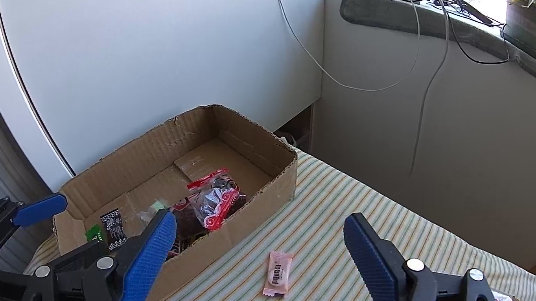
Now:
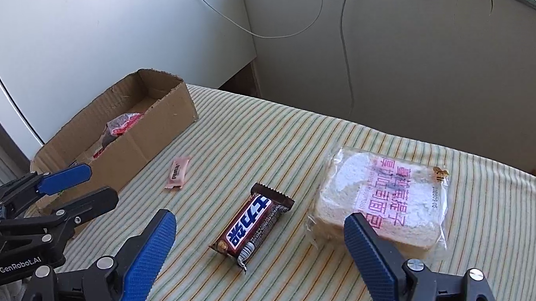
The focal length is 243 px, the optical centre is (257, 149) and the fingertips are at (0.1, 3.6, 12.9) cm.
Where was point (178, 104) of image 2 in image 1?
[285, 185]
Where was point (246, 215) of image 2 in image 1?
out of view
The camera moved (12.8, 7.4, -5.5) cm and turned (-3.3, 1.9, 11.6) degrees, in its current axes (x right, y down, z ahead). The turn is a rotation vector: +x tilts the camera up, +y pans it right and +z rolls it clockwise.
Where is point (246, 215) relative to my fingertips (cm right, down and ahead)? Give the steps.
In image 1: out of view, so can't triangulate
Estimated depth ~ 19.7 cm
Right of the camera = (x - centre x) * depth / focal length = (246 - 257) * 19.7 / 243 = -0.9 cm
Down from the camera = (y - centre y) * depth / focal length = (215 - 149) * 19.7 / 243 = 5.4 cm
Offset = (right, down, depth) - fingertips = (-0.9, 5.4, 19.7) - (0.1, 3.6, 12.9) = (-1.0, 1.8, 6.8) cm
Between the fingers? no
